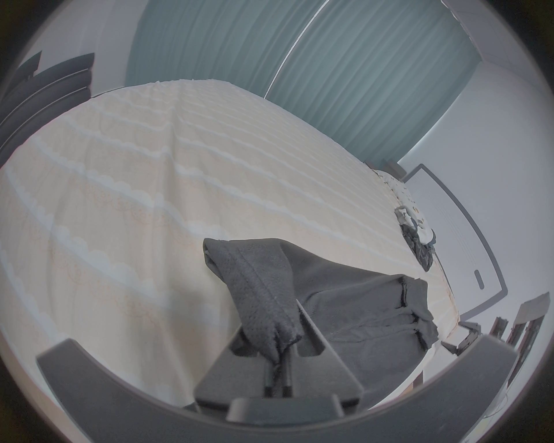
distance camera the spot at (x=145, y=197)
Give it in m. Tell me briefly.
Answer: 0.12 meters.
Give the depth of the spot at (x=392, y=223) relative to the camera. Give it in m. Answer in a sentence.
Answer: That's 0.56 meters.
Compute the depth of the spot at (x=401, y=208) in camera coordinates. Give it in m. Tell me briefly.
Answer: 0.71 meters or so.
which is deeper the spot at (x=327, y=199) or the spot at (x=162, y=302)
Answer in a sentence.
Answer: The spot at (x=327, y=199) is further away.
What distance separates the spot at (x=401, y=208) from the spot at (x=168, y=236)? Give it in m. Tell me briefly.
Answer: Around 1.02 meters, point to point.
